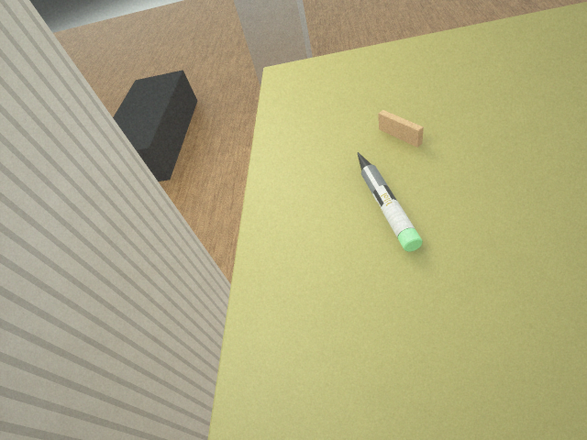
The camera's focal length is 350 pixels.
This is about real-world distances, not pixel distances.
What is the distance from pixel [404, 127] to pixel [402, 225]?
14.8 cm.
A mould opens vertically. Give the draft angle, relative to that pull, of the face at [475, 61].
90°.
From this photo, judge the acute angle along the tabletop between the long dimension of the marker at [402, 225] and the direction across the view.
76°.
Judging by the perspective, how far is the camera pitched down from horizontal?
49°.
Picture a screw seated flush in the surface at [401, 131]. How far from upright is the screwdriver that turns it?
90°.
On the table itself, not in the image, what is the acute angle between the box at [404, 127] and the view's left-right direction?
51°.
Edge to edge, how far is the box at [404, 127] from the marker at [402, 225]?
5.6 cm.
